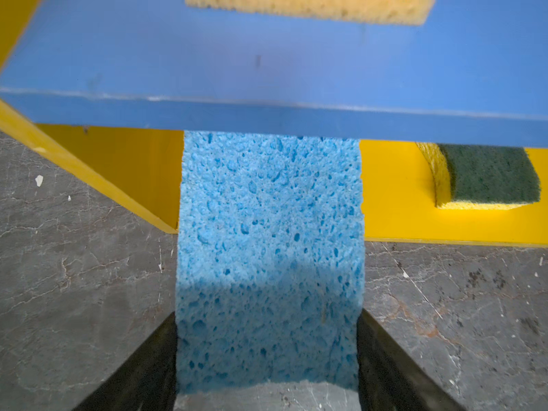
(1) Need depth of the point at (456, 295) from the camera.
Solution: Around 185 mm.
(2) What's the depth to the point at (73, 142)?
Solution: The camera is 75 mm from the point at (73, 142).
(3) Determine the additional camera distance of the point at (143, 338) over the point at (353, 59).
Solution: Approximately 101 mm.
